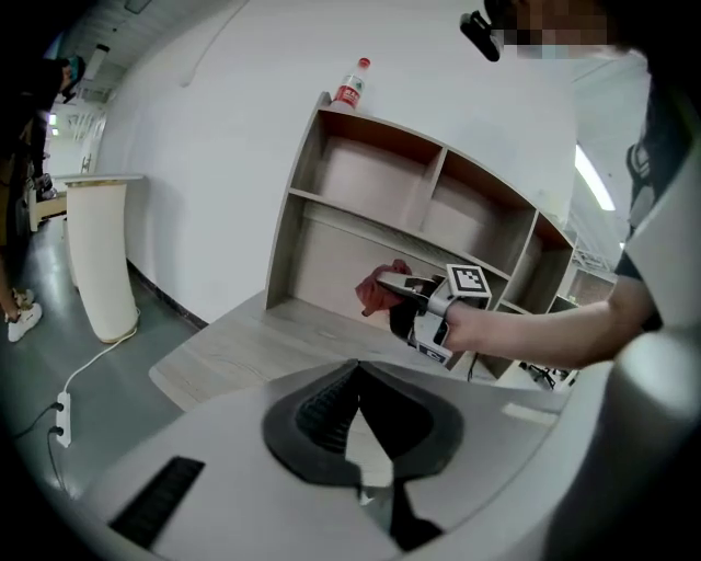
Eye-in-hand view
Query: Which sits further from the lens, the surface at 374,150 or the surface at 319,128? Use a full sentence.
Result: Between the surface at 374,150 and the surface at 319,128, the one that lies farther from the camera is the surface at 374,150.
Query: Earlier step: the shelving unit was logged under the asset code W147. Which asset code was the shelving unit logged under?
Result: W147
Query: Measure how far the surface at 432,171 and the surface at 487,187 are from each other. (Unit: mm) Use a full sentence.
Result: The surface at 432,171 and the surface at 487,187 are 194 mm apart.
Query: What's the depth to the cloth at 379,288, in mm? Use a full sentence.
Result: The image puts the cloth at 379,288 at a depth of 304 mm.
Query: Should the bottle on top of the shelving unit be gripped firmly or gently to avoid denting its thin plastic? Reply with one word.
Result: Gently
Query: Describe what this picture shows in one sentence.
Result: A person uses a hand-held gripper to hold a reddish cloth in front of a wooden shelving unit with a bottle on top, in a white-walled room.
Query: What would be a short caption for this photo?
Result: Wiping a shelf with a cloth
